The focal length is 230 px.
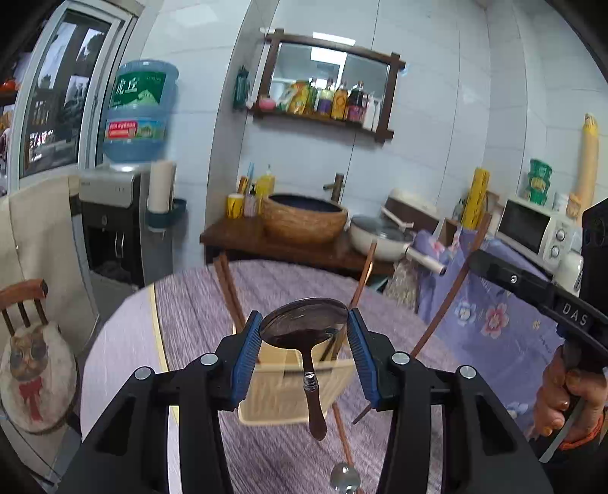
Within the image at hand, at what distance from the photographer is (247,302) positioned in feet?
1.711

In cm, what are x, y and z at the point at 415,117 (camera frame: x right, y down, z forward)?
(62.0, -77.1, 103.8)

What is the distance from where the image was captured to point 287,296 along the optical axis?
1.891 ft

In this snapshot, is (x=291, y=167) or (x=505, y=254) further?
(x=291, y=167)

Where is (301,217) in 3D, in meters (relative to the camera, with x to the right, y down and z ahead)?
(-0.012, -0.136, 0.844)

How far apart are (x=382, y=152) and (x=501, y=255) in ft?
2.649

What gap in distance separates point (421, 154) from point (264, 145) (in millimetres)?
882

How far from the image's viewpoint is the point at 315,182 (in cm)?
119.6

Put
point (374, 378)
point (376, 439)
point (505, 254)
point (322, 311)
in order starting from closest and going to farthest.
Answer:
point (374, 378), point (322, 311), point (376, 439), point (505, 254)

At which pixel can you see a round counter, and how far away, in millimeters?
(266, 289), 590 millimeters

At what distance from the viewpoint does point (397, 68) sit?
891mm

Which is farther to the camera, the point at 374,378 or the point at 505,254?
the point at 505,254

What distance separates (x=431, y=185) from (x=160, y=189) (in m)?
1.350

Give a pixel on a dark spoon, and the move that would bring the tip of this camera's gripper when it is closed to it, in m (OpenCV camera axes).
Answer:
(304, 327), offset (0.000, 0.001, -0.019)

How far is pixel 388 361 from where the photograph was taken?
7.5cm

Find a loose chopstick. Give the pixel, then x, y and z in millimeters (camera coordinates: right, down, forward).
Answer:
[340, 429], at (53, 258, 271)

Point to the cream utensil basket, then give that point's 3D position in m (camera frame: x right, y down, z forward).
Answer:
(281,384), at (-0.024, 0.135, 0.217)

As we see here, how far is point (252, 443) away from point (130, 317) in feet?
1.110

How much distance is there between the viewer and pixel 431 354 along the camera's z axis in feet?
1.482

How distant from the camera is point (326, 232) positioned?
902 millimetres

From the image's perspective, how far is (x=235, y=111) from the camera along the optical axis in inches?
34.16
